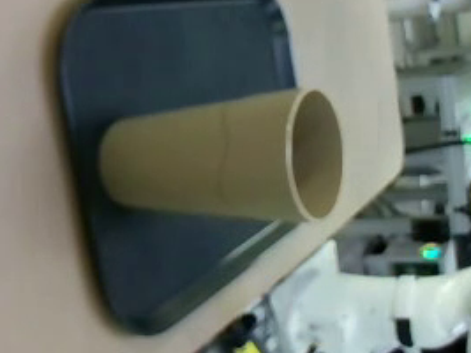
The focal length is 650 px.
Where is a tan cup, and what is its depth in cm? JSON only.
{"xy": [258, 156], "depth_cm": 37.2}
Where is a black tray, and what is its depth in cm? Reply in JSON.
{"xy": [142, 50], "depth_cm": 50.0}
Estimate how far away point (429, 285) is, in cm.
92.6
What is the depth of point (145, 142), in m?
0.426
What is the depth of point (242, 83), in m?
0.629
